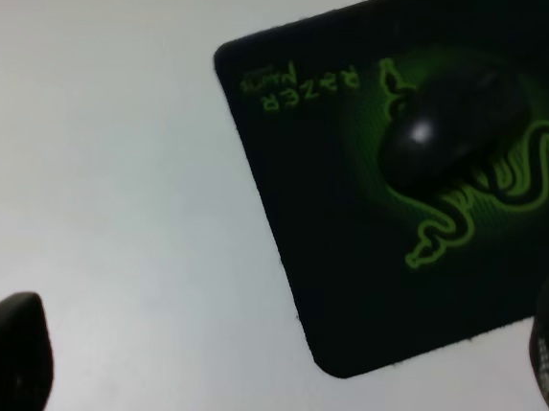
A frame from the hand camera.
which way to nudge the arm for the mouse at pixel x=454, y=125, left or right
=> right
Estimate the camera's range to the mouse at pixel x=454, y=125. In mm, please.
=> 349
